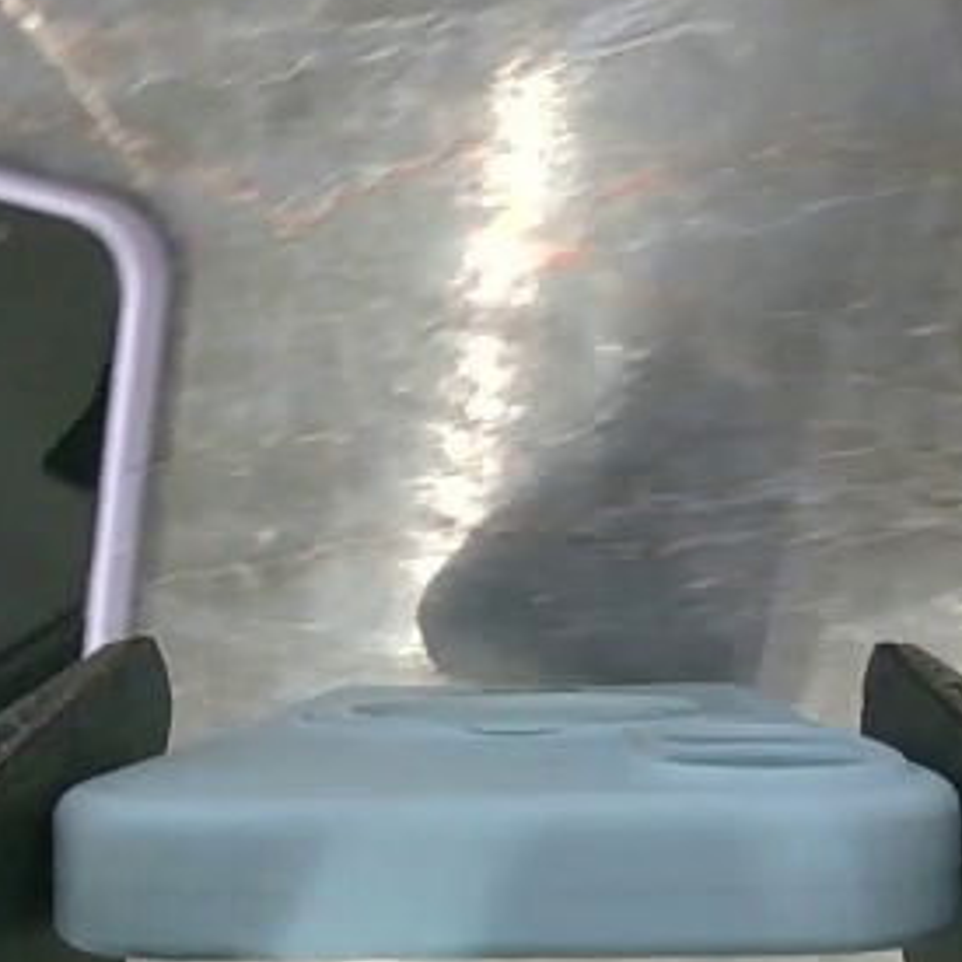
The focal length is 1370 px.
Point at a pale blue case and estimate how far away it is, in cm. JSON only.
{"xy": [379, 823], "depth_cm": 10.0}
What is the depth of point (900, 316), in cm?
22.1
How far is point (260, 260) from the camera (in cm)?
24.8
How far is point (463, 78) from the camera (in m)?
0.23
